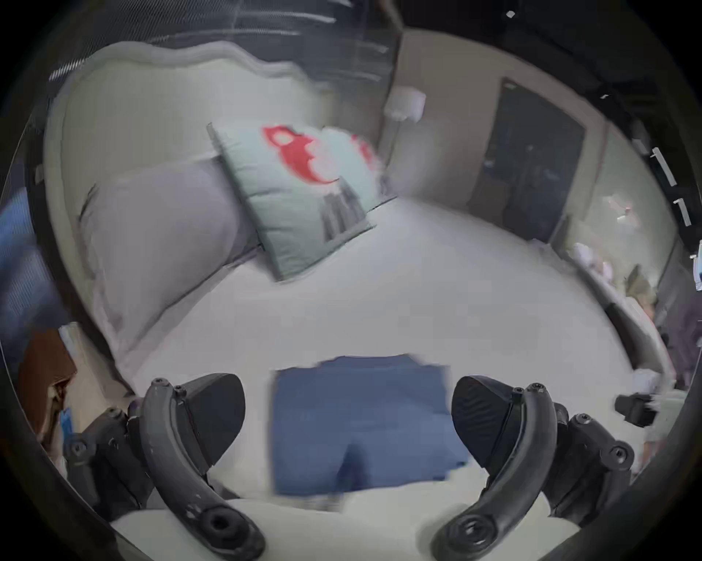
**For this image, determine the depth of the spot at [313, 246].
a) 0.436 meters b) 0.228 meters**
a) 0.436 meters

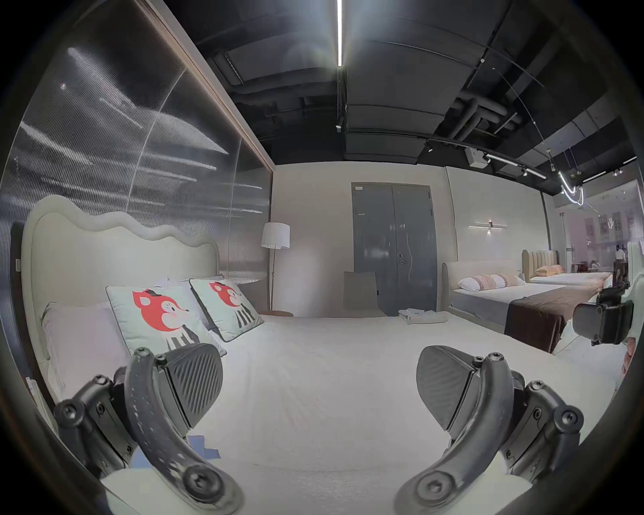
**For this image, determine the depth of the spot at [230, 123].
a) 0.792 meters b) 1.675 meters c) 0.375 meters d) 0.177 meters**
b) 1.675 meters

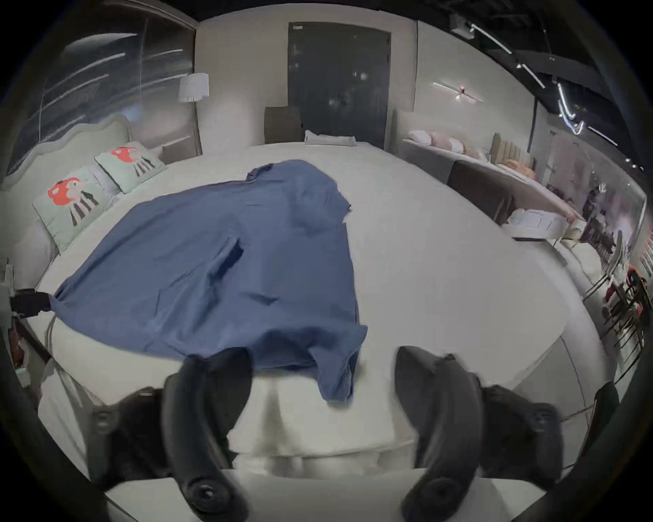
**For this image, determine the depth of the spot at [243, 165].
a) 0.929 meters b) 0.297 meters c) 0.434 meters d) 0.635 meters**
d) 0.635 meters

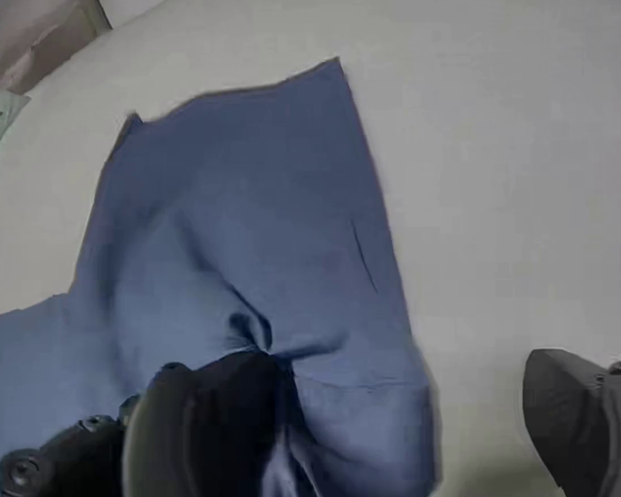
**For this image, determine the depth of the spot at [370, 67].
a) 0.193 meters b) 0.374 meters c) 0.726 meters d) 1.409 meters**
a) 0.193 meters

